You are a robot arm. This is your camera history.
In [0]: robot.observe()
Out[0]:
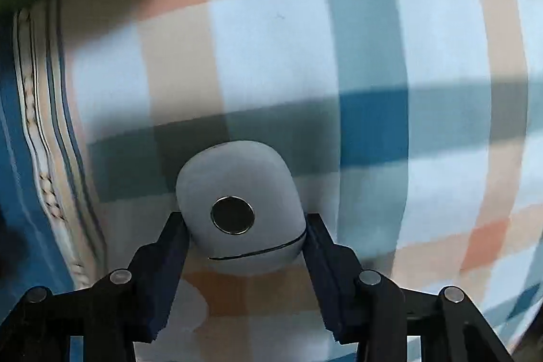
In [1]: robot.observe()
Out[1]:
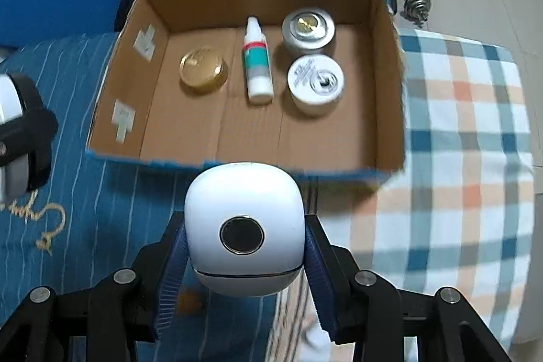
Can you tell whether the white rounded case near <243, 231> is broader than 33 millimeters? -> yep
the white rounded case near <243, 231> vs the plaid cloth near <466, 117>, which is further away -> the plaid cloth
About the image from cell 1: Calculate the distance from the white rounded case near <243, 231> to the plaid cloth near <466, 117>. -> 374 millimeters
